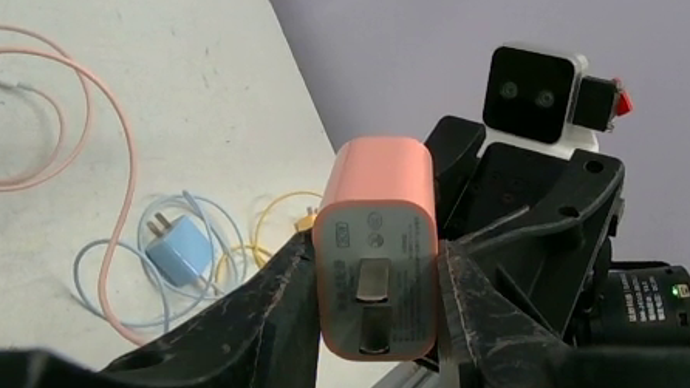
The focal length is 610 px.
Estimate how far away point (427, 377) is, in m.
0.765
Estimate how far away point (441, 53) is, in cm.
77.2
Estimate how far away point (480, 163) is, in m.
0.269
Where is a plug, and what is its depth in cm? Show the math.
Pixel: (180, 249)
Edge pixels: (177, 286), (181, 217)
Apparent size = √((181 − 177)² + (286 − 217)²) = 69 px
Actual size ≈ 5.6 cm
Depth = focal length × actual size ÷ apparent size = 610 × 5.6 ÷ 69 = 49.5 cm
